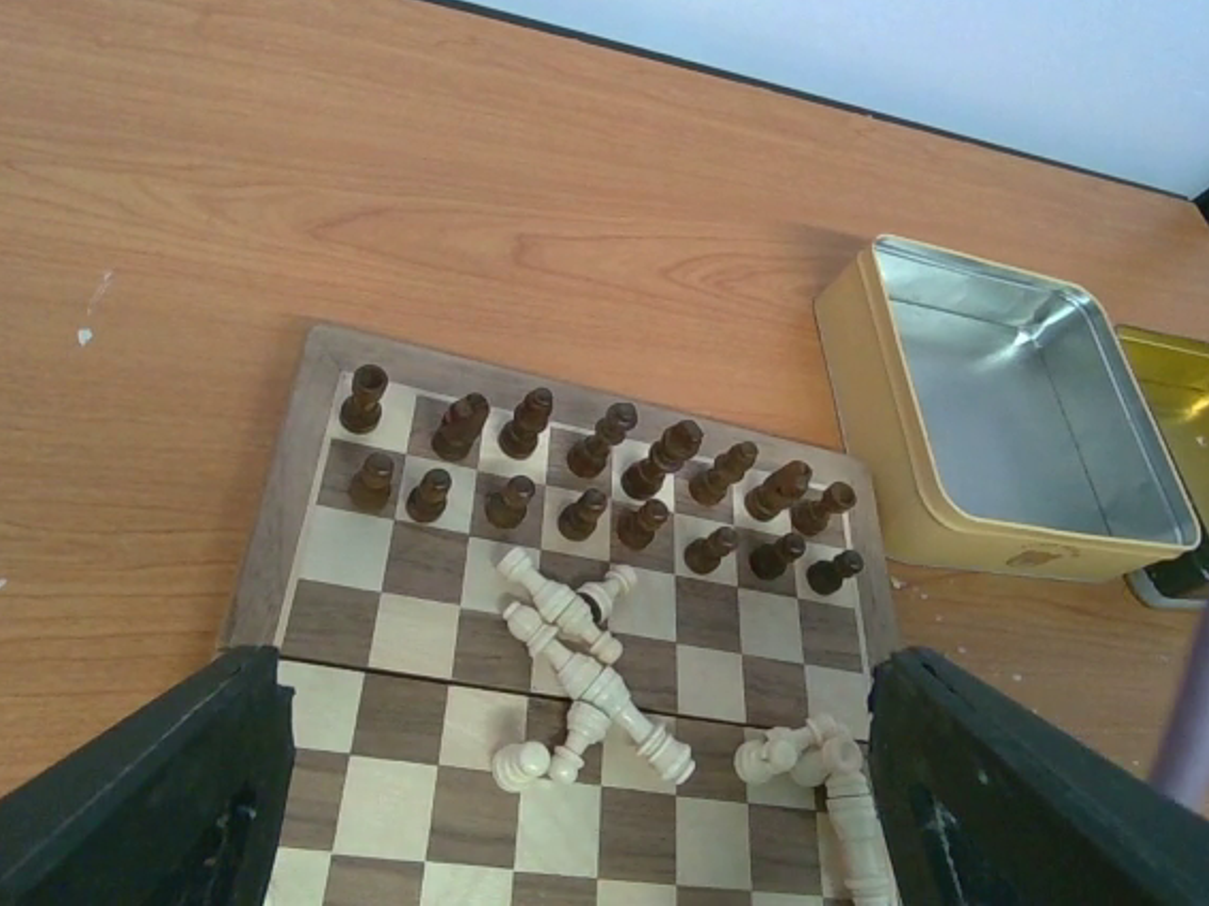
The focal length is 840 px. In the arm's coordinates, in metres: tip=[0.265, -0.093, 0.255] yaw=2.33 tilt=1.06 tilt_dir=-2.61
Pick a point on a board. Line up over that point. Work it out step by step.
Board: at (367, 597)
Going straight down, the gripper lands at: (332, 862)
Gap right in the picture ≈ -0.003 m
Gap up in the picture ≈ 0.086 m
Picture right, in the arm's axes = (cos(yaw), sin(yaw)) = (cos(2.33), sin(2.33)) = (-0.688, 0.725)
Picture up, in the arm's axes = (-sin(yaw), cos(yaw)) = (-0.725, -0.688)
Move = gap right × picture right + gap up × picture up = -0.003 × (-0.688, 0.725) + 0.086 × (-0.725, -0.688) = (-0.060, -0.061) m
New position = tip + move = (0.265, -0.093) + (-0.060, -0.061) = (0.205, -0.154) m
Length of the move = √((-0.060)² + (-0.061)²) = 0.086 m
Lined up before moving (within 0.02 m)? 0.086 ≥ 0.02, so no
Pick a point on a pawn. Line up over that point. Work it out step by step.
Pawn: at (702, 555)
Going straight down, the gripper lands at: (332, 862)
Gap right in the picture ≈ 0.133 m
Gap up in the picture ≈ 0.117 m
Picture right, in the arm's axes = (cos(yaw), sin(yaw)) = (cos(2.33), sin(2.33)) = (-0.688, 0.725)
Picture up, in the arm's axes = (-sin(yaw), cos(yaw)) = (-0.725, -0.688)
Move = gap right × picture right + gap up × picture up = 0.133 × (-0.688, 0.725) + 0.117 × (-0.725, -0.688) = (-0.176, 0.016) m
New position = tip + move = (0.265, -0.093) + (-0.176, 0.016) = (0.089, -0.077) m
Length of the move = √((-0.176)² + 0.016²) = 0.177 m
Lined up before moving (within 0.02 m)? 0.177 ≥ 0.02, so no
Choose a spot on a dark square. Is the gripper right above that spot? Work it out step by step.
Dark square: at (636, 819)
Going straight down, the gripper lands at: (332, 862)
Gap right in the picture ≈ 0.104 m
Gap up in the picture ≈ 0.015 m
Picture right, in the arm's axes = (cos(yaw), sin(yaw)) = (cos(2.33), sin(2.33)) = (-0.688, 0.725)
Picture up, in the arm's axes = (-sin(yaw), cos(yaw)) = (-0.725, -0.688)
Move = gap right × picture right + gap up × picture up = 0.104 × (-0.688, 0.725) + 0.015 × (-0.725, -0.688) = (-0.082, 0.065) m
New position = tip + move = (0.265, -0.093) + (-0.082, 0.065) = (0.183, -0.028) m
Length of the move = √((-0.082)² + 0.065²) = 0.105 m
Lined up (within 0.02 m)? 0.105 ≥ 0.02, so no
